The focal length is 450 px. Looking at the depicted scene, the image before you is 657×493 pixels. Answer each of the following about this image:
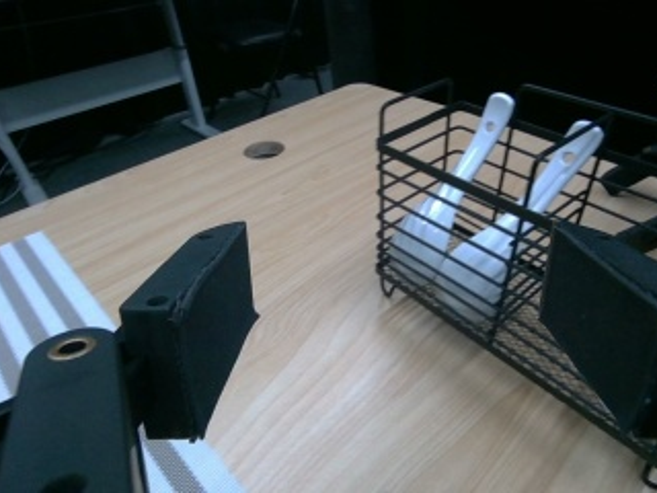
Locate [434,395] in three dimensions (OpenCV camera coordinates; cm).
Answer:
(6.5, 9.1, 26.7)

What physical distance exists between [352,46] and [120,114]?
130.9cm

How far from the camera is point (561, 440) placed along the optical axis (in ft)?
0.778

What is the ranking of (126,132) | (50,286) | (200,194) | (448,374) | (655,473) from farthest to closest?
(126,132) > (200,194) > (50,286) > (448,374) > (655,473)

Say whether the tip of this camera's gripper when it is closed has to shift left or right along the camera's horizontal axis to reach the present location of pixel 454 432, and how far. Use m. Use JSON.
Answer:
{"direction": "right", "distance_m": 0.053}

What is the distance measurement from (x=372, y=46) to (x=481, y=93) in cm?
42.6

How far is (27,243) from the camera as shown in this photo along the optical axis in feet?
1.425

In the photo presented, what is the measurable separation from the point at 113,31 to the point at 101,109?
0.358 meters

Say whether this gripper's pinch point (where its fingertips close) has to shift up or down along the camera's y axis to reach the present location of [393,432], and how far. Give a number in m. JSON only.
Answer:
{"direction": "down", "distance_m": 0.104}

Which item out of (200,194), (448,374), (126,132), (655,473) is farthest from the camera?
(126,132)

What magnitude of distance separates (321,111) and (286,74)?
214.2 cm

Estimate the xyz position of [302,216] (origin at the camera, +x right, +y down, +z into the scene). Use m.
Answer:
(-0.024, -0.028, 0.429)

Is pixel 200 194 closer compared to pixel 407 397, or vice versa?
pixel 407 397

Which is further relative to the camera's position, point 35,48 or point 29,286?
point 35,48

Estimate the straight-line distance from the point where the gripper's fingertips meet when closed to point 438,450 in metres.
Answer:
0.176

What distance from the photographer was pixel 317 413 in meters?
0.266

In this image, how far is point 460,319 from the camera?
0.875 feet

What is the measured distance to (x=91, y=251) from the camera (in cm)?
41.6

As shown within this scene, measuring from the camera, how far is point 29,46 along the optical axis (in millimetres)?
1864

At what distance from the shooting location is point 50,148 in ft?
6.877

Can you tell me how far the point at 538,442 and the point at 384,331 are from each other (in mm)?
117

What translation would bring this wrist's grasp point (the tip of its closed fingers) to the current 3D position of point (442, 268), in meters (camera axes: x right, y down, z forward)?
(0.050, 0.011, 0.152)

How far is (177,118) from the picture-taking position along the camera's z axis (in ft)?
7.803

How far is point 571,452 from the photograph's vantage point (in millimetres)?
231

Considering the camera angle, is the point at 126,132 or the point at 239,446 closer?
the point at 239,446

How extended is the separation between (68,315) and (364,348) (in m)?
0.227

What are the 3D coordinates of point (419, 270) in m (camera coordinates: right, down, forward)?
(0.058, 0.015, 0.276)
